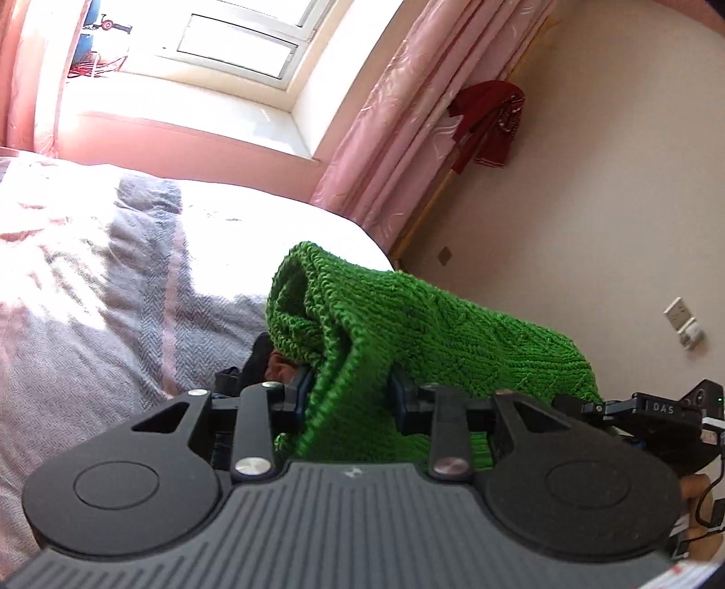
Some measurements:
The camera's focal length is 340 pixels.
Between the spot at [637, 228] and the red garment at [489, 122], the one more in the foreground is the spot at [637, 228].
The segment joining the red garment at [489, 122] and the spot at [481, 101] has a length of 11 centimetres.
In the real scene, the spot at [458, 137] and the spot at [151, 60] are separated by 181 centimetres, point to point.
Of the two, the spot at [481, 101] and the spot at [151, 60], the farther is the spot at [151, 60].
